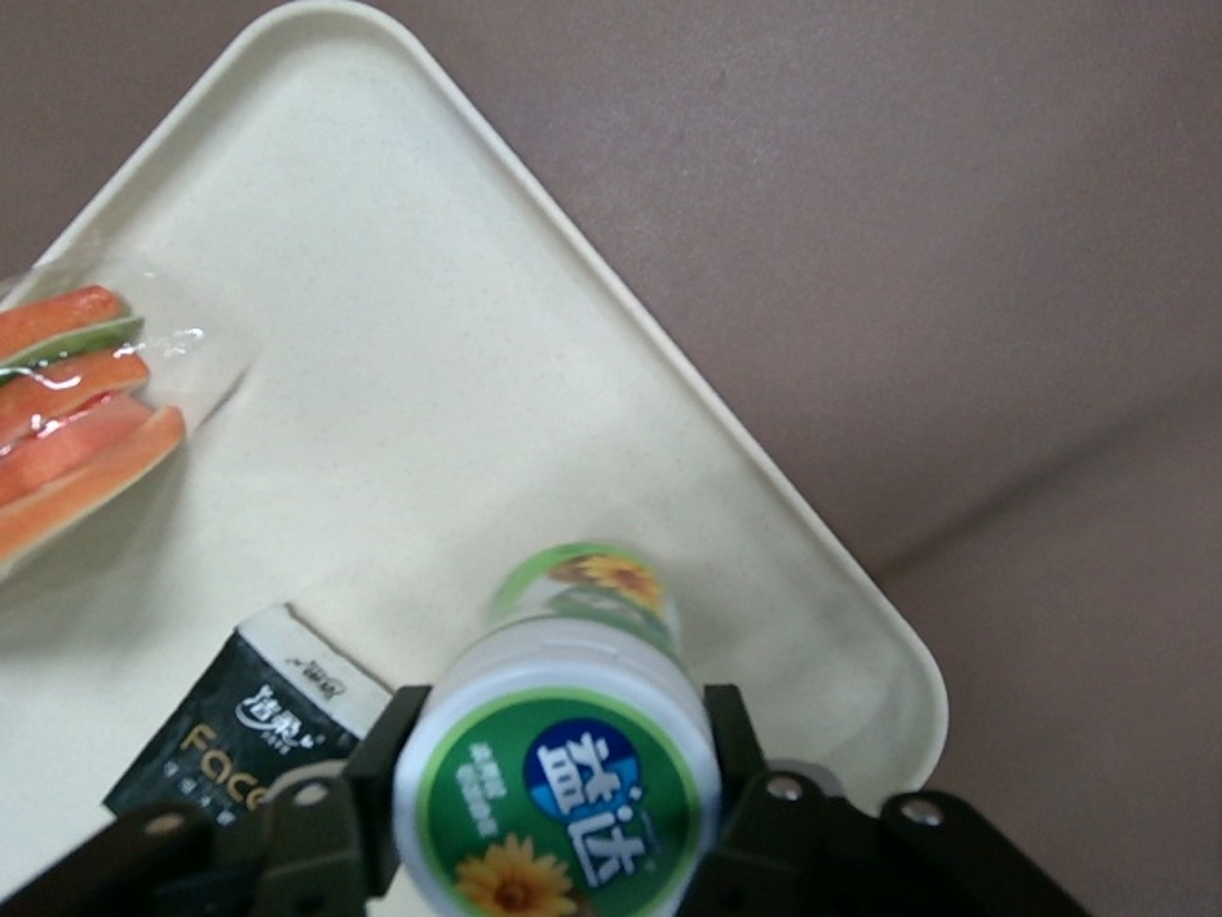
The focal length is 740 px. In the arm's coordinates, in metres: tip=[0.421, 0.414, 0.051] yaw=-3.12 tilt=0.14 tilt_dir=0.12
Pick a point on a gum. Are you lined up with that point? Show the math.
Gum: pixel (556, 770)
Spot straight below the gripper: (573, 712)
Error right in the image ≈ 0.006 m (as if seen from straight overhead; perspective puts the point's pixel left of the landing spot)
Error up in the image ≈ 0.010 m (as if seen from straight overhead; perspective puts the point's pixel below the landing spot)
Image right, in the arm's axes = (cos(yaw), sin(yaw)) = (cos(-3.12), sin(-3.12)) = (-1.000, -0.022)
Image up, in the arm's axes = (-sin(yaw), cos(yaw)) = (0.022, -1.000)
Move = error right × image right + error up × image up = 0.006 × (-1.000, -0.022) + 0.010 × (0.022, -1.000) = (-0.006, -0.010) m
New position = tip + move = (0.421, 0.414) + (-0.006, -0.010) = (0.415, 0.404) m
Length of the move = √((-0.006)² + (-0.010)²) = 0.012 m
Lined up (within 0.02 m)? 0.012 < 0.02, so yes
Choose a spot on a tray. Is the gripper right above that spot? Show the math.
Tray: pixel (478, 440)
Spot straight below the gripper: (573, 712)
Error right in the image ≈ -0.037 m
Error up in the image ≈ 0.052 m
Image right, in the arm's axes = (cos(yaw), sin(yaw)) = (cos(-3.12), sin(-3.12)) = (-1.000, -0.022)
Image up, in the arm's axes = (-sin(yaw), cos(yaw)) = (0.022, -1.000)
Move = error right × image right + error up × image up = -0.037 × (-1.000, -0.022) + 0.052 × (0.022, -1.000) = (0.038, -0.051) m
New position = tip + move = (0.421, 0.414) + (0.038, -0.051) = (0.459, 0.363) m
Length of the move = √(0.038² + (-0.051)²) = 0.064 m
Lined up (within 0.02 m)? 0.064 ≥ 0.02, so no
